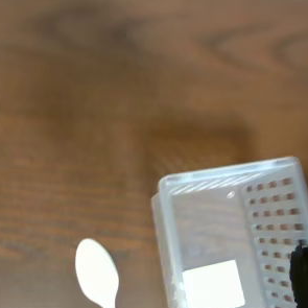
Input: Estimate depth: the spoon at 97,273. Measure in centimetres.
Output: The spoon at 97,273 sits about 33.4 cm away.
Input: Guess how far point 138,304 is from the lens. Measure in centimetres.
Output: I'd estimate 33.8 cm.
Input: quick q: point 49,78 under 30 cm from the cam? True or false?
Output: False
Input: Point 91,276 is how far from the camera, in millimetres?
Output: Approximately 332 mm.
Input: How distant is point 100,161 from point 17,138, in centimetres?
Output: Around 9.0 cm, point to point.
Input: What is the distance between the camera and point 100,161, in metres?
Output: Approximately 0.358 m.
